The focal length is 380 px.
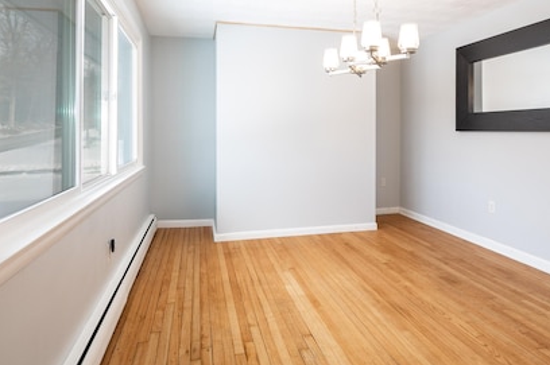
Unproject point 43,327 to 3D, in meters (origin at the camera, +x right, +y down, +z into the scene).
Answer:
(-0.88, 0.55, 1.59)

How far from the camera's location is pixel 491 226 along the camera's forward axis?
3.89 m

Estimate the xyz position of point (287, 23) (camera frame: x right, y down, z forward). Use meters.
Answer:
(0.15, -1.77, 4.09)

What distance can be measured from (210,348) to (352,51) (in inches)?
83.4

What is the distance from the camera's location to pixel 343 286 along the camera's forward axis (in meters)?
3.08

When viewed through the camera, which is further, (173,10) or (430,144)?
(430,144)

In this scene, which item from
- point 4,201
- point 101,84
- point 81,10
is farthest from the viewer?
point 101,84

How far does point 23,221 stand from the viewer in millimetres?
1456

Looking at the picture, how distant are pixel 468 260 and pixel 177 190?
3527 mm

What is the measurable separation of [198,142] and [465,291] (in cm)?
357

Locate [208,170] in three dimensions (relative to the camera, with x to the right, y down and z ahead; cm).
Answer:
(-87, -18, 515)

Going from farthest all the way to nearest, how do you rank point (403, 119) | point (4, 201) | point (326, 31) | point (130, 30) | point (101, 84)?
point (403, 119)
point (326, 31)
point (130, 30)
point (101, 84)
point (4, 201)

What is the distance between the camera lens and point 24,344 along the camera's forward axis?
4.66ft

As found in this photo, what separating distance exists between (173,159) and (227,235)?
137 cm

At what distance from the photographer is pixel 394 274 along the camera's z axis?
3299mm

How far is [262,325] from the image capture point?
251cm

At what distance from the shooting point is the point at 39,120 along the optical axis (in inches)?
64.3

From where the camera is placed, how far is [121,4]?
9.58 ft

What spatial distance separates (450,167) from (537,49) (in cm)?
164

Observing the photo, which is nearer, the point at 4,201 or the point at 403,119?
the point at 4,201

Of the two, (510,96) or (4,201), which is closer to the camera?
(4,201)

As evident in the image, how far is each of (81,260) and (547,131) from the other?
3613 mm

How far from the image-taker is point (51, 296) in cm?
167
